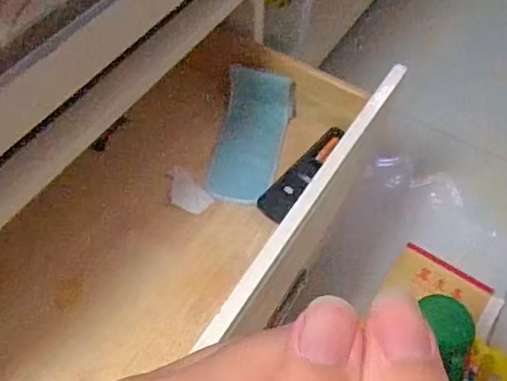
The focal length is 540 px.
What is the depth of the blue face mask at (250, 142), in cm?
63.9
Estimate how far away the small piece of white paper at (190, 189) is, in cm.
60.7
